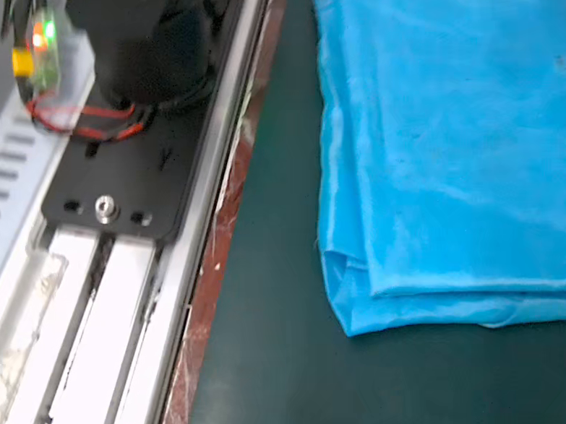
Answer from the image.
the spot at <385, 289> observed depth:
23.5 cm
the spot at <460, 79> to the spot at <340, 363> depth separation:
6.0 cm
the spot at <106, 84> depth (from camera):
27.2 cm
